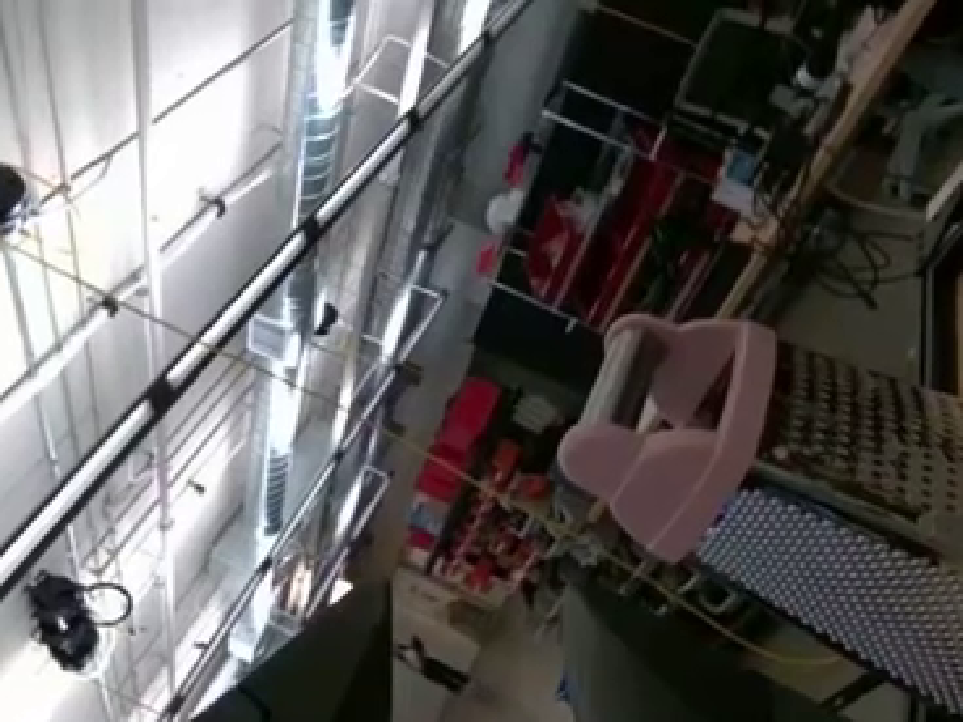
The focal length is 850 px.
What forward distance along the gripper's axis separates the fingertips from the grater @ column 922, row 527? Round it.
0.20 m.
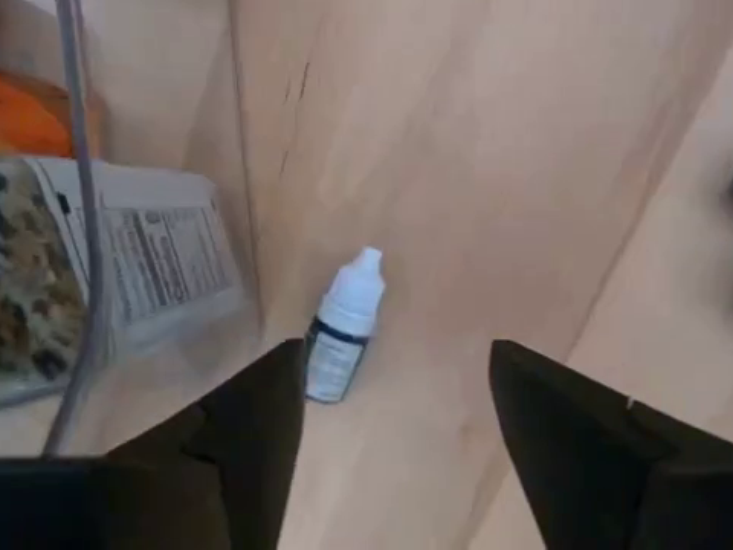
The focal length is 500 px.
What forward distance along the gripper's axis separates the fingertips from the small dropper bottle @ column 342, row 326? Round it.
0.04 m.
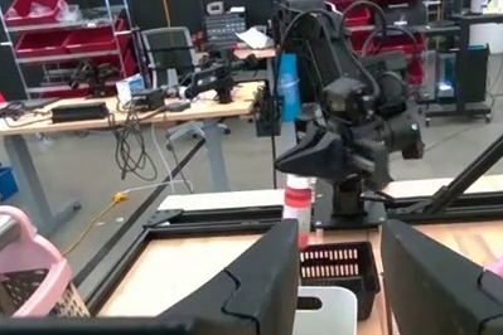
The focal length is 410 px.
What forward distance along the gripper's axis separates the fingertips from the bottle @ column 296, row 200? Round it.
0.39 m.
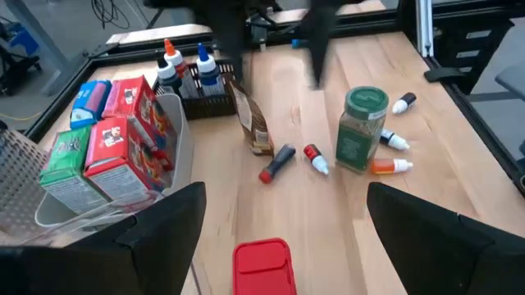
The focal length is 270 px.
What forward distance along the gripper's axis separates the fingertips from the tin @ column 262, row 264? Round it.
0.07 m.
